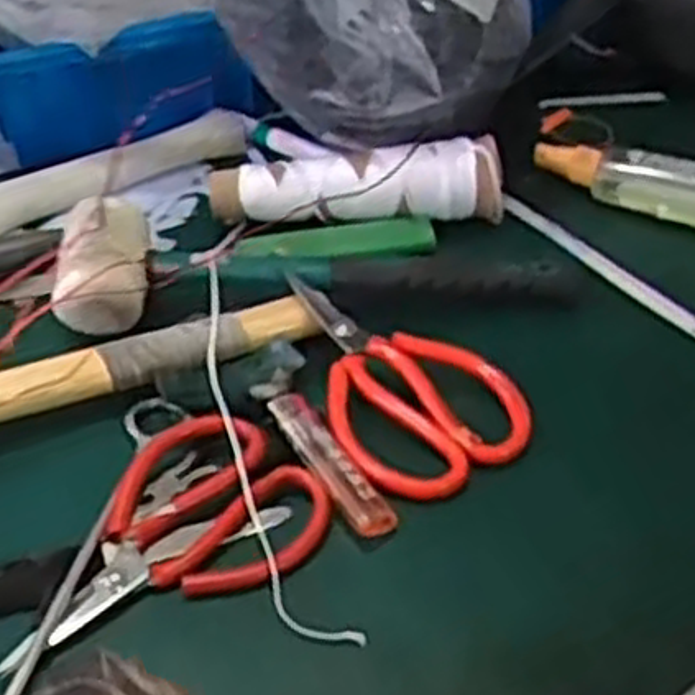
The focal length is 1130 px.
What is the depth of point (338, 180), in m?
0.670
